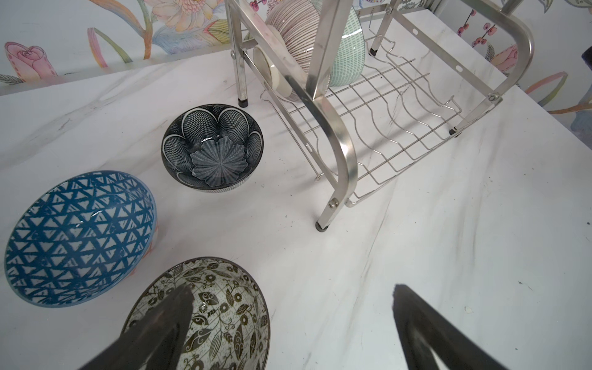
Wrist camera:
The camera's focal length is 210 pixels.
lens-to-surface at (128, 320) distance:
17cm
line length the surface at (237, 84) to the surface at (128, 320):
29cm
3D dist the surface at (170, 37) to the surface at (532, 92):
82cm
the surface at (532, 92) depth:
50cm
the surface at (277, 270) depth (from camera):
25cm
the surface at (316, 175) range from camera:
31cm
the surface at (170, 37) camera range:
39cm
